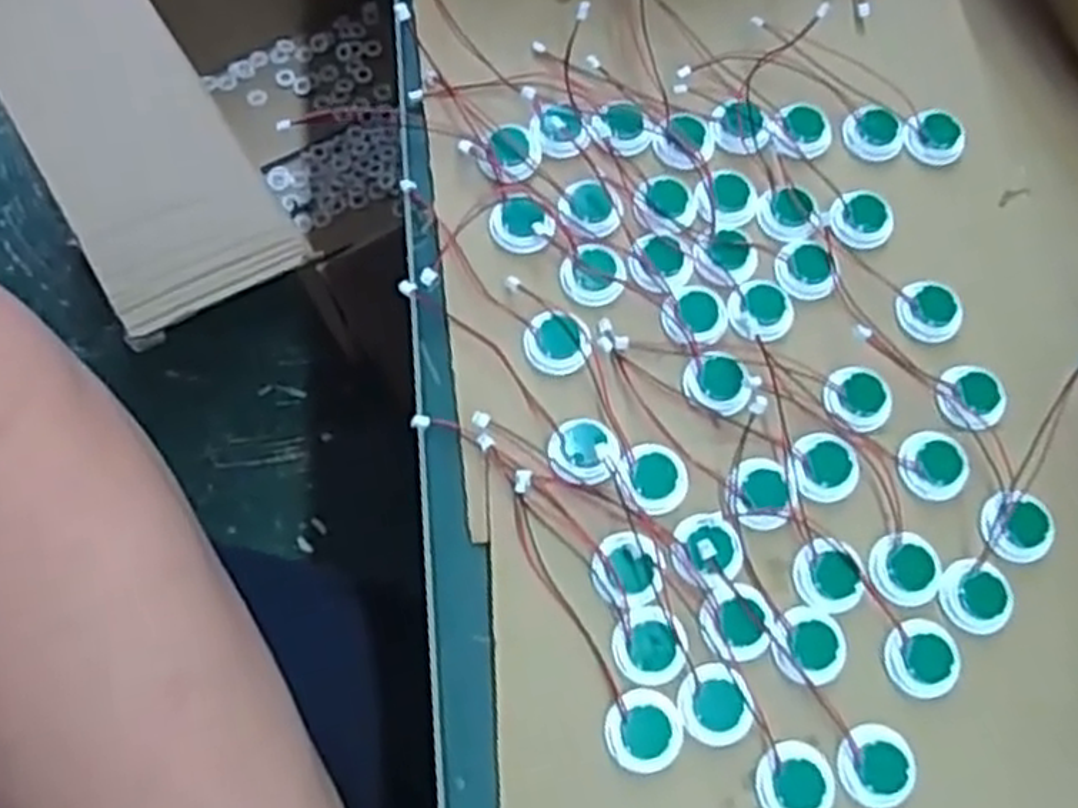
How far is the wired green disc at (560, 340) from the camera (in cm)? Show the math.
Endpoints: (522, 342), (590, 342)
True size ≈ 2.3 cm
Apparent size = 590 − 522 = 68 px
Focal length ≈ 980 px
Depth = focal length × true size / apparent size = 980 × 2.3 / 68 = 33.1 cm
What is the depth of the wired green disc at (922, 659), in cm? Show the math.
Endpoints: (920, 618), (920, 700)
True size ≈ 2.5 cm
Apparent size = 700 − 618 = 82 px
Depth = focal length × true size / apparent size = 980 × 2.5 / 82 = 29.9 cm
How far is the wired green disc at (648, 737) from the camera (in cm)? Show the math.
Endpoints: (644, 688), (644, 775)
True size ≈ 2.6 cm
Apparent size = 775 − 688 = 87 px
Depth = focal length × true size / apparent size = 980 × 2.6 / 87 = 29.3 cm
